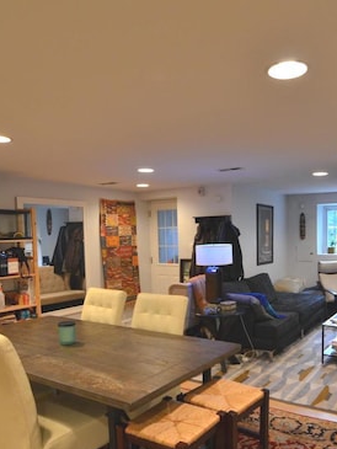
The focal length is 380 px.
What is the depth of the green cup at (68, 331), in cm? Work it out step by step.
Edge pixels: (67, 320), (67, 345)
True size ≈ 15.9 cm
Size in the image = 345 − 320 = 25 px
Distance from the camera = focal length × true size ÷ size in the image = 380 × 15.9 ÷ 25 = 241.7 cm
